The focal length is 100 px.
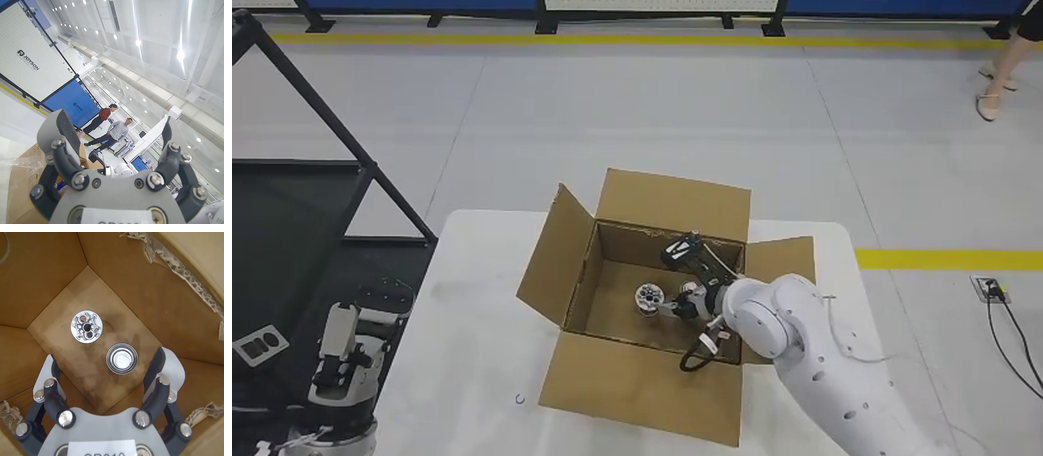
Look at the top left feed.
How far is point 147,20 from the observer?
5.762 m

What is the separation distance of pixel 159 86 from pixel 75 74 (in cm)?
732.3

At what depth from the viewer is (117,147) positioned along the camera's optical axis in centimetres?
678.5

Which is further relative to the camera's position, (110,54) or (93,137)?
(110,54)

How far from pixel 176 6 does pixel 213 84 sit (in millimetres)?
4566

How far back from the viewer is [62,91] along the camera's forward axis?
8.102 feet

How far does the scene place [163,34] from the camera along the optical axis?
571.5 cm

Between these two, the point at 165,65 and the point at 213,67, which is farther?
the point at 165,65

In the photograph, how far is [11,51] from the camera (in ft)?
5.135

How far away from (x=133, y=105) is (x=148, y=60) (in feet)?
13.437

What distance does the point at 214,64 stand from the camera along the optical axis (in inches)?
182.59

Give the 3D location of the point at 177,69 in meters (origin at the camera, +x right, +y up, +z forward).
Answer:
(4.489, 2.972, 6.623)

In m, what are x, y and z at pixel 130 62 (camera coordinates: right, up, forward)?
(1.591, 4.356, 8.773)

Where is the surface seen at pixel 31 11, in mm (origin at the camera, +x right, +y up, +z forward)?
(-1233, 1512, 1422)

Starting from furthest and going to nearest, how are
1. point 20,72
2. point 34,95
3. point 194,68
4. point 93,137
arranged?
point 194,68 → point 93,137 → point 34,95 → point 20,72

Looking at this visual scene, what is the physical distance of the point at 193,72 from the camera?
586.5 centimetres

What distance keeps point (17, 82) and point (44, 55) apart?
0.701 m

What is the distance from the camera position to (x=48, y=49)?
1.827 meters

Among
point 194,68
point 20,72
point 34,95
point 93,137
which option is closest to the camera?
point 20,72

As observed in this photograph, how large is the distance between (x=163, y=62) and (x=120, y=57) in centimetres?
392.5

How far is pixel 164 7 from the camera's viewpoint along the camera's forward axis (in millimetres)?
4698

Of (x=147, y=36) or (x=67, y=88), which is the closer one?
(x=67, y=88)

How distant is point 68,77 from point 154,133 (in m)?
7.045
